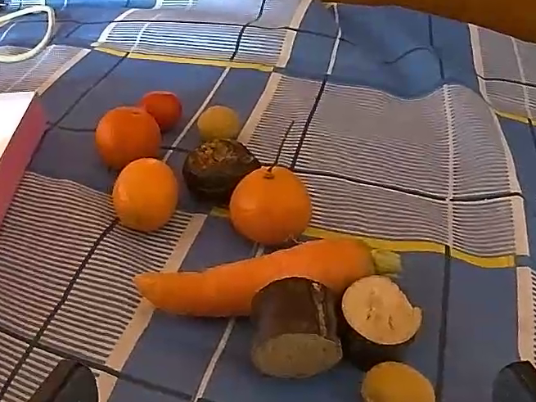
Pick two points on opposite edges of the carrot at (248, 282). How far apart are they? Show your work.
Real size ≈ 11.0 cm
Edge pixels: (151, 302), (396, 254)
Size in pixels = √((396 - 151)² + (302 - 254)²) = 250 px
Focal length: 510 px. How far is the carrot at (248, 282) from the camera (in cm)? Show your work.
Distance from the camera = focal length · real size / size in pixels = 510 · 11.0 / 250 = 22.4 cm
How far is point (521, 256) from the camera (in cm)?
24.1
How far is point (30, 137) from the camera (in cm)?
28.6
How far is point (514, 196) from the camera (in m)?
0.27
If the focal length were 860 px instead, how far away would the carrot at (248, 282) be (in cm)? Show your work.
Distance from the camera = focal length · real size / size in pixels = 860 · 11.0 / 250 = 37.8 cm
